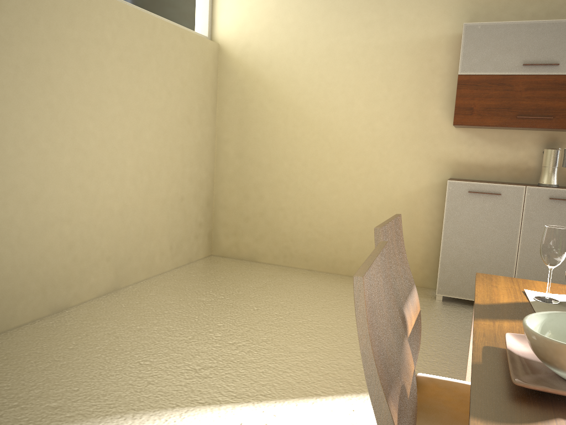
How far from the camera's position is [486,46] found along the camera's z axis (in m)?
3.78

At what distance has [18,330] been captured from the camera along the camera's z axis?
303 centimetres

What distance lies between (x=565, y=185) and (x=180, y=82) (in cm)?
339

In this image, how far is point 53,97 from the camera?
3.16 m

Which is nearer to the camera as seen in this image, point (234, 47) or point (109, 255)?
point (109, 255)

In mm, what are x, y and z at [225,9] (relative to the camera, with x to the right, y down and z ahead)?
(-581, -2038, 4931)

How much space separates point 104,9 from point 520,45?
3.07 meters

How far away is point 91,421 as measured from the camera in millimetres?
2116

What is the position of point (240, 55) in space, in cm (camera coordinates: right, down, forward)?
(-42, -157, 492)

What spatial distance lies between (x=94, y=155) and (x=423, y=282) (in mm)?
2998

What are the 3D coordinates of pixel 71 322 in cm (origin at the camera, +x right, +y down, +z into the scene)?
(-139, 72, 321)

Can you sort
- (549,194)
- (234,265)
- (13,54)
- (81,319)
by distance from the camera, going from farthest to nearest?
(234,265) > (549,194) > (81,319) > (13,54)

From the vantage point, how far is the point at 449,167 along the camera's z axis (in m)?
4.30

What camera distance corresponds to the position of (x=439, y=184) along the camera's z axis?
434 cm

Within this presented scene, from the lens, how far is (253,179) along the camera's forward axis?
5.01 metres

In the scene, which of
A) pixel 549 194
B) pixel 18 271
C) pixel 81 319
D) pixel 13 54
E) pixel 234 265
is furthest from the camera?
pixel 234 265

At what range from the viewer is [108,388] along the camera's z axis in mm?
2406

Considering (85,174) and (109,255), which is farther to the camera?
(109,255)

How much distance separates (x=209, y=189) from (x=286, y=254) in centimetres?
105

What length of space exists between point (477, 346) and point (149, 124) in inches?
138

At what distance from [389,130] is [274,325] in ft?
6.98

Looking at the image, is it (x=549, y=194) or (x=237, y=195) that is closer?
(x=549, y=194)

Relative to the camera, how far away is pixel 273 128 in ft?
16.0
